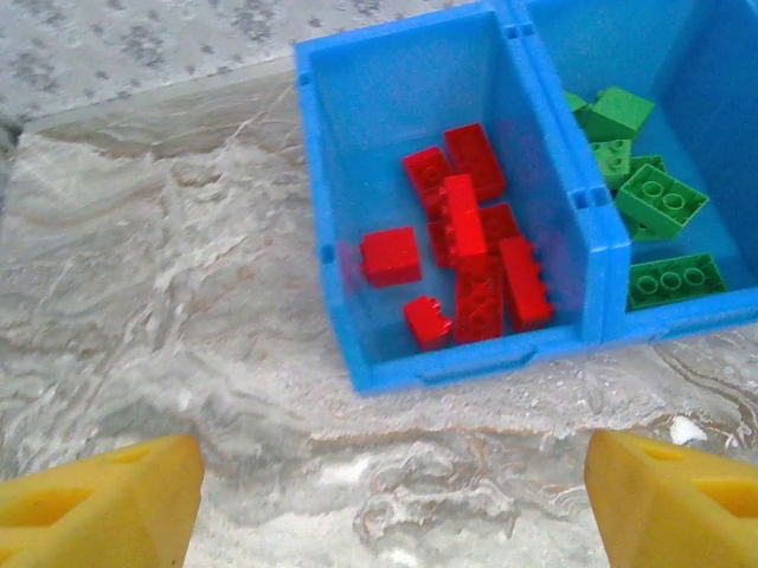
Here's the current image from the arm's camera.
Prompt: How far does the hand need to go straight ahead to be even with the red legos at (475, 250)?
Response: 219 millimetres

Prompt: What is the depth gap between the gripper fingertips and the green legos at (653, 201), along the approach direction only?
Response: 247 millimetres

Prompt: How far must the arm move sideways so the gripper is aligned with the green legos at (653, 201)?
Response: 182 millimetres to the right

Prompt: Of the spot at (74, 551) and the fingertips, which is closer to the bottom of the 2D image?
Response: The spot at (74, 551)

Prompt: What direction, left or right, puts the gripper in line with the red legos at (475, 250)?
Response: Right

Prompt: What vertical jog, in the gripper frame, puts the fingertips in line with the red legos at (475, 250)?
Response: 40 millimetres down

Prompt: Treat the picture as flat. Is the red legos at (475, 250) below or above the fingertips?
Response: Above

